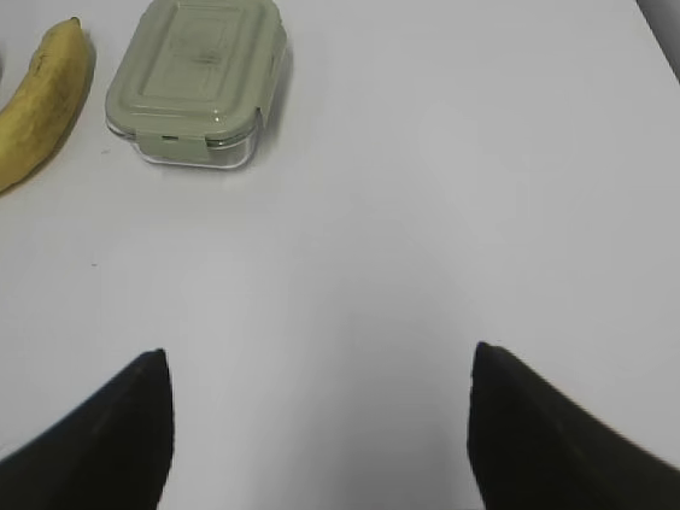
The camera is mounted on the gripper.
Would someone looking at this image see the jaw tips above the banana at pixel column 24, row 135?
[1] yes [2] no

[2]

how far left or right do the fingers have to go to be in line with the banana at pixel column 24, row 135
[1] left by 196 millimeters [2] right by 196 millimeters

[1]

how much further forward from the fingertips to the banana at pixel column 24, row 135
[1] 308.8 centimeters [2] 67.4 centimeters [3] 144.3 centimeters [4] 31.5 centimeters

[4]

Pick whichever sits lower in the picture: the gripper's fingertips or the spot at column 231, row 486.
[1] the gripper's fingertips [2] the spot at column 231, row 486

[2]

